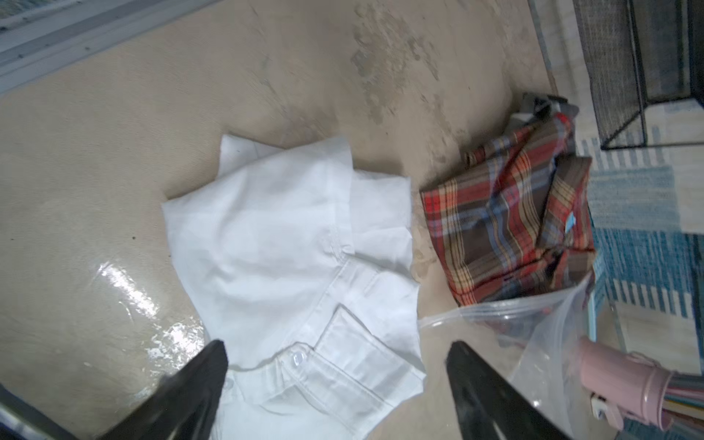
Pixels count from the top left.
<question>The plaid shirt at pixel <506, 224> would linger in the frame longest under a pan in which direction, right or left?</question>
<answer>Right</answer>
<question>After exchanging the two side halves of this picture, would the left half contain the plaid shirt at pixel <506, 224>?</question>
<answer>Yes</answer>
